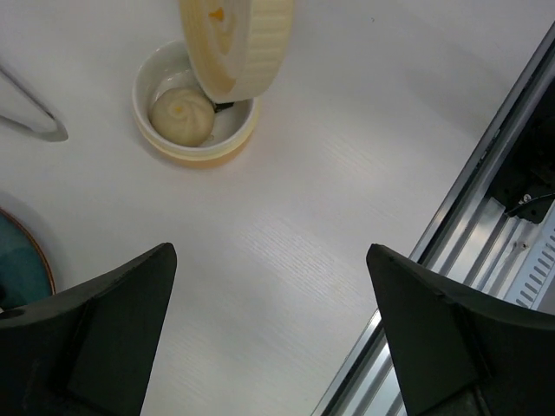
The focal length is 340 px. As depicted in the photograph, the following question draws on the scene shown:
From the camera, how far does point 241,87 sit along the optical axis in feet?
0.530

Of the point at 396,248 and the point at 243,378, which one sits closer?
the point at 243,378

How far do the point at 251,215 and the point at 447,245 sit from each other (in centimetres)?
21.8

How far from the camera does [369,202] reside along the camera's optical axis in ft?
1.207

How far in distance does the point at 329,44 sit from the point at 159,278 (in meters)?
0.356

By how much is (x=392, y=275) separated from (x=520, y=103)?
1.373 feet

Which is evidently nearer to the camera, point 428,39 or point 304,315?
point 304,315

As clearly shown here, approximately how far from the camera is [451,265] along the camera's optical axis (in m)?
0.371

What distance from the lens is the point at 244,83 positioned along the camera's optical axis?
0.520 ft

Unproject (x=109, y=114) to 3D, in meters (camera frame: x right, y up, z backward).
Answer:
(-0.172, 0.098, -0.342)

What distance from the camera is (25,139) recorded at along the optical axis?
1.071 feet

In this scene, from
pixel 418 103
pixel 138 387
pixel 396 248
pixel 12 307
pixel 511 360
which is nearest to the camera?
pixel 511 360

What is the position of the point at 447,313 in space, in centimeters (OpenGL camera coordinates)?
(4.2, -2.5, -8.3)

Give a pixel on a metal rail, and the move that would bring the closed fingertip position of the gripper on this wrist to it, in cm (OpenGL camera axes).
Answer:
[486,173], offset (24.3, 6.3, -24.1)

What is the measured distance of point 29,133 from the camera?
1.077 feet

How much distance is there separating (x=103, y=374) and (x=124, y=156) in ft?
0.953

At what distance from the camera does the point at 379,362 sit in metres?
0.345

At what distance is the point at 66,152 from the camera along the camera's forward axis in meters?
0.330
